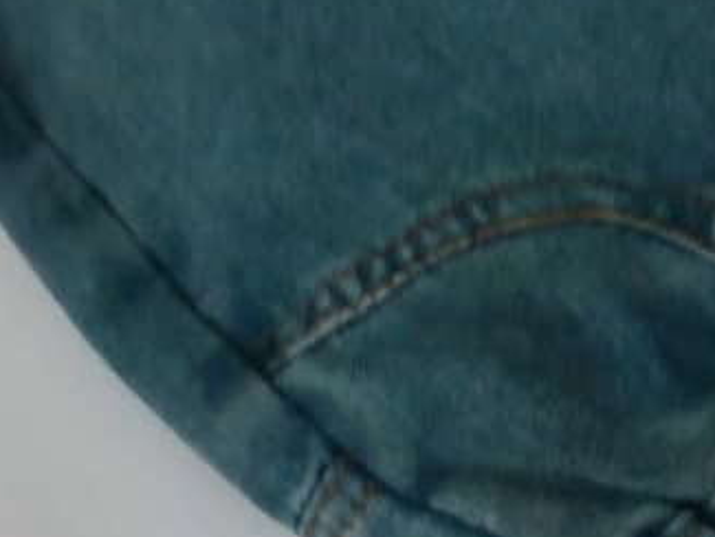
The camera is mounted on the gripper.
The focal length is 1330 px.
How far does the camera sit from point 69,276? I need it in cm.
28.0

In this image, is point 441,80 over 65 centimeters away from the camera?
Nope

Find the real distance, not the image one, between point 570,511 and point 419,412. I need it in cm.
3.3

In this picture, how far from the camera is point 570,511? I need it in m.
0.234

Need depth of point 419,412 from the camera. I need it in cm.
24.6

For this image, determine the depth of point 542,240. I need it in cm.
24.7

